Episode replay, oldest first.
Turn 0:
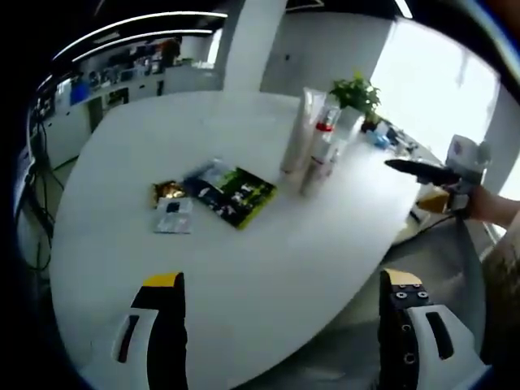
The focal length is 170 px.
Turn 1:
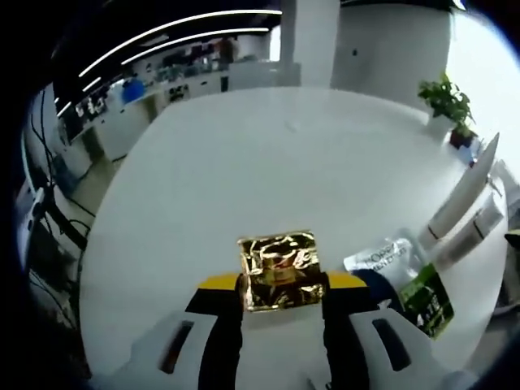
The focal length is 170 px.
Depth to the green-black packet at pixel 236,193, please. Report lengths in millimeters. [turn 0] 285 millimeters
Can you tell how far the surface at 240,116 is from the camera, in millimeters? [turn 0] 577 millimeters
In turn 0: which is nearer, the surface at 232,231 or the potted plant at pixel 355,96 The surface at 232,231
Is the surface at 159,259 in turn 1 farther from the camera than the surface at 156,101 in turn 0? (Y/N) N
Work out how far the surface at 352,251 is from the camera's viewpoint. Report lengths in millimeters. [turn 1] 173 millimeters
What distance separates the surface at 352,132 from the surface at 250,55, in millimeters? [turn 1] 4630 millimeters
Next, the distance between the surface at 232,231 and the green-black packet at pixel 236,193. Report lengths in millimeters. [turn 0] 74 millimeters
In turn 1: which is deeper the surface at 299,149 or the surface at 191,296 The surface at 299,149
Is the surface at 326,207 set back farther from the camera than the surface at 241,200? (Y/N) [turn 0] Y
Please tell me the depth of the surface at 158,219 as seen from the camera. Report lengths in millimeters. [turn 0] 210 millimeters
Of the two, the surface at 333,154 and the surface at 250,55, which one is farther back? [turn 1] The surface at 250,55
